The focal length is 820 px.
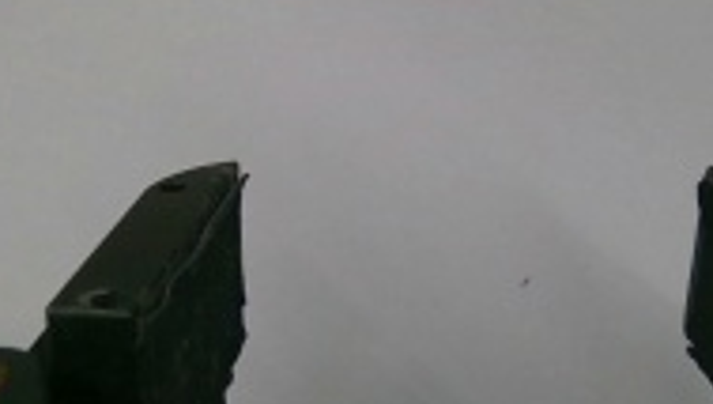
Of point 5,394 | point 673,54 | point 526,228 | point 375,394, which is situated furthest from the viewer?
point 673,54

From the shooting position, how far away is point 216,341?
88 millimetres

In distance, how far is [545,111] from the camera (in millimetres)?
195

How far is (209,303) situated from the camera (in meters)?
0.085

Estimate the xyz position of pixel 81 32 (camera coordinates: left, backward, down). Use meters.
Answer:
(0.068, -0.203, -0.042)

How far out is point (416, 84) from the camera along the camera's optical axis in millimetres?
198

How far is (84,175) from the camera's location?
176 millimetres

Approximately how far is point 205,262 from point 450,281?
88 millimetres

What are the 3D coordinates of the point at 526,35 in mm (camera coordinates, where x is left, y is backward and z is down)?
(-45, -212, -44)

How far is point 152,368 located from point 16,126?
0.130m

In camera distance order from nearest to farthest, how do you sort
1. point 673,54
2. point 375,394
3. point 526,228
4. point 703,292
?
point 703,292
point 375,394
point 526,228
point 673,54

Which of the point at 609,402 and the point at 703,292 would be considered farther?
the point at 609,402

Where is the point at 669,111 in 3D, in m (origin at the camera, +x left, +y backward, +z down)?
(-0.077, -0.197, -0.022)

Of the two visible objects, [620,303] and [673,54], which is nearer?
[620,303]

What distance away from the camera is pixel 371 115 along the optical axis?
191 millimetres

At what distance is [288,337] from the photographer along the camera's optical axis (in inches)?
6.10

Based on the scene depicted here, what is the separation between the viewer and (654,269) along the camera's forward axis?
0.548 feet

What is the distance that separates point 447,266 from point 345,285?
21mm

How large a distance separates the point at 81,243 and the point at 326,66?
2.82 inches

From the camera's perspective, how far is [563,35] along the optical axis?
0.213m

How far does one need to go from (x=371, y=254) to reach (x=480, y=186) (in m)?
0.030

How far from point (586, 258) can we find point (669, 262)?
0.058 ft

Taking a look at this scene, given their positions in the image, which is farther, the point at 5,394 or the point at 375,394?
the point at 375,394
